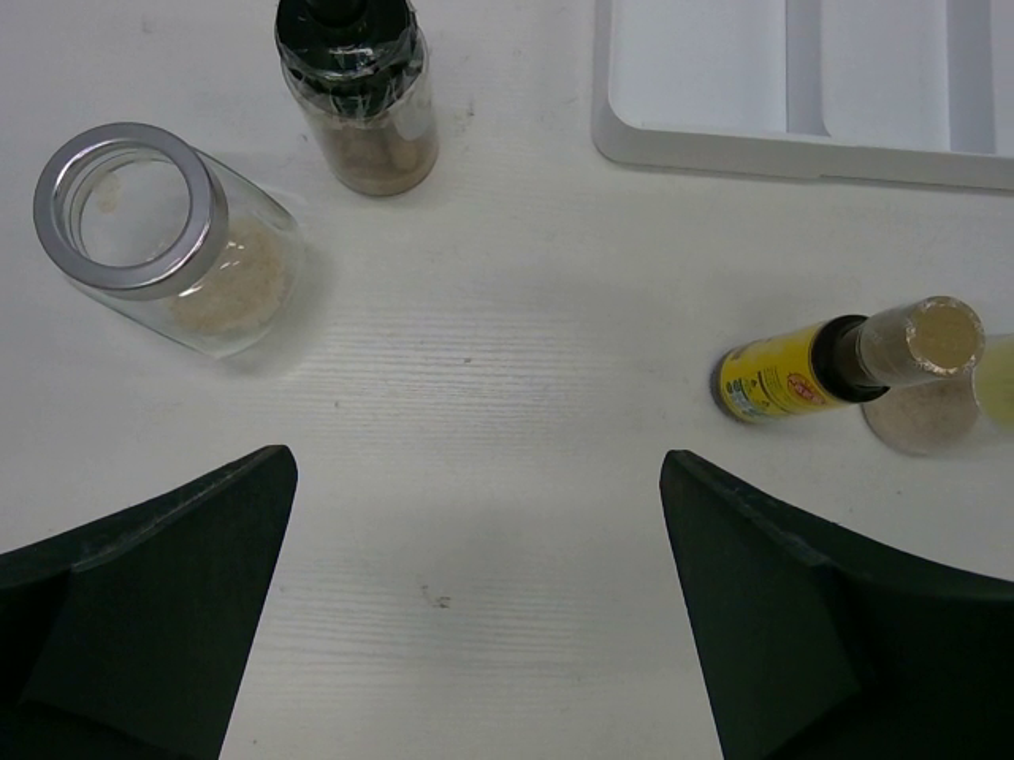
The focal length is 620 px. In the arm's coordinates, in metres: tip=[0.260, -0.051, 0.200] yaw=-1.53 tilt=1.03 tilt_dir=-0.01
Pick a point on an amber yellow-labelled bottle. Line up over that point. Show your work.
Amber yellow-labelled bottle: at (846, 360)
Spot straight below the gripper: (462, 470)
Offset right in the image: about 0.142 m
Offset up in the image: about 0.040 m
Image right, in the arm's axes = (cos(yaw), sin(yaw)) = (cos(-1.53), sin(-1.53)) = (0.041, -0.999)
Image up, in the arm's axes = (-sin(yaw), cos(yaw)) = (0.999, 0.041)
Move = offset right * image right + offset up * image up = 0.142 * (0.041, -0.999) + 0.040 * (0.999, 0.041) = (0.046, -0.140) m
Target = tip + move = (0.260, -0.051) + (0.046, -0.140) = (0.306, -0.191) m
Distance to move = sqrt(0.046^2 + (-0.140)^2) = 0.147 m
Lined up already (within 0.02 m)? 0.147 >= 0.02, so no
